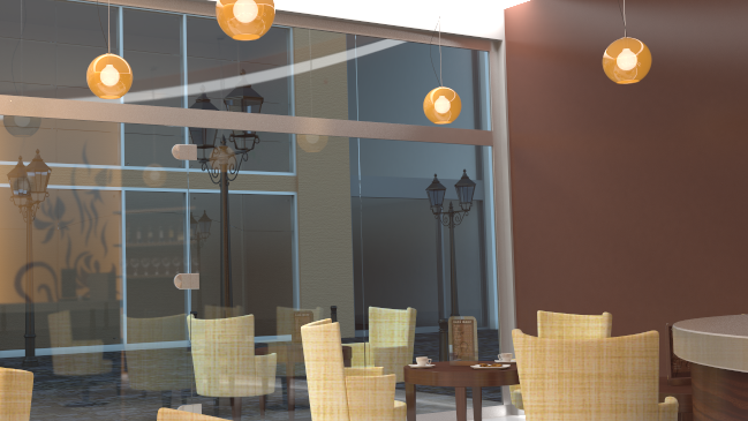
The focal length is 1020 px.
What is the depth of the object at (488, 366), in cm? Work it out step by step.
Edge pixels: (471, 366), (510, 365)
Real size: about 25.8 cm
Apparent size = sqrt((510 - 471)^2 + (366 - 365)^2) = 39 px
Depth = focal length * real size / apparent size = 1020 * 25.8 / 39 = 674.8 cm
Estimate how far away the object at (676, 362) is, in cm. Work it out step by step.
Edge pixels: (671, 324), (674, 379)
Real size: about 29.6 cm
Apparent size = sqrt((674 - 671)^2 + (379 - 324)^2) = 55 px
Depth = focal length * real size / apparent size = 1020 * 29.6 / 55 = 548.9 cm
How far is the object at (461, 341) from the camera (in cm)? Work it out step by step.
Edge pixels: (462, 316), (463, 361)
Real size: about 30.6 cm
Apparent size = sqrt((463 - 462)^2 + (361 - 316)^2) = 45 px
Depth = focal length * real size / apparent size = 1020 * 30.6 / 45 = 693.6 cm
